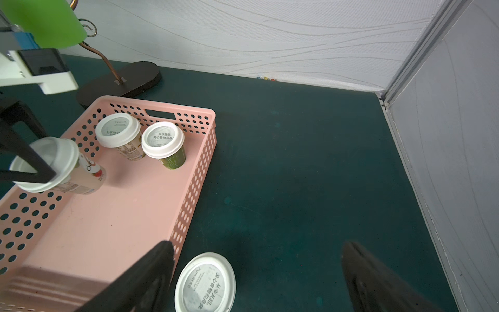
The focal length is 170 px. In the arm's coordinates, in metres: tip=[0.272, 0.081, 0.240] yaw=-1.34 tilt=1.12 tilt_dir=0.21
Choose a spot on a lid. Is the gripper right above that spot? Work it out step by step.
Lid: pixel (205, 289)
Where the gripper would land: (249, 281)
Gap right in the image ≈ -0.053 m
Gap up in the image ≈ -0.012 m
Image right, in the arm's axes = (cos(yaw), sin(yaw)) = (cos(-1.34), sin(-1.34)) = (0.229, -0.973)
Image up, in the arm's axes = (-sin(yaw), cos(yaw)) = (0.973, 0.229)
Move = gap right × image right + gap up × image up = -0.053 × (0.229, -0.973) + (-0.012) × (0.973, 0.229) = (-0.024, 0.049) m
Target = tip + move = (0.272, 0.081) + (-0.024, 0.049) = (0.248, 0.130) m
Distance to move = √((-0.024)² + 0.049²) = 0.055 m
Lined up (within 0.02 m)? 0.055 ≥ 0.02, so no
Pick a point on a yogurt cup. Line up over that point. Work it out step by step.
Yogurt cup: pixel (80, 176)
Where the gripper would land: (249, 281)
Gap right in the image ≈ -0.256 m
Gap up in the image ≈ 0.114 m
Image right, in the arm's axes = (cos(yaw), sin(yaw)) = (cos(-1.34), sin(-1.34)) = (0.229, -0.973)
Image up, in the arm's axes = (-sin(yaw), cos(yaw)) = (0.973, 0.229)
Move = gap right × image right + gap up × image up = -0.256 × (0.229, -0.973) + 0.114 × (0.973, 0.229) = (0.052, 0.275) m
Target = tip + move = (0.272, 0.081) + (0.052, 0.275) = (0.324, 0.356) m
Distance to move = √(0.052² + 0.275²) = 0.280 m
Lined up before moving (within 0.02 m)? 0.280 ≥ 0.02, so no
